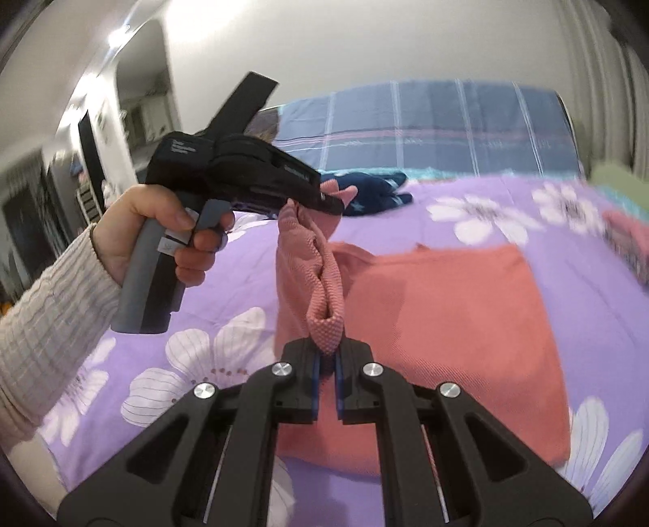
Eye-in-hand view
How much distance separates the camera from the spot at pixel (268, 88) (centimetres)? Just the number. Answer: 16.1
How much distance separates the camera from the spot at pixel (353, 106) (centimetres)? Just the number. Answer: 99.3
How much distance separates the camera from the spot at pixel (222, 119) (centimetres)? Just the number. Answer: 14.1
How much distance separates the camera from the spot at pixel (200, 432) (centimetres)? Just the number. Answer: 4.9
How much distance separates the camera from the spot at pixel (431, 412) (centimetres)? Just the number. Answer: 6.5
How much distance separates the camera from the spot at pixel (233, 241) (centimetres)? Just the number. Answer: 48.2
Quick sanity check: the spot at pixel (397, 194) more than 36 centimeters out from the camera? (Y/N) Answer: Y
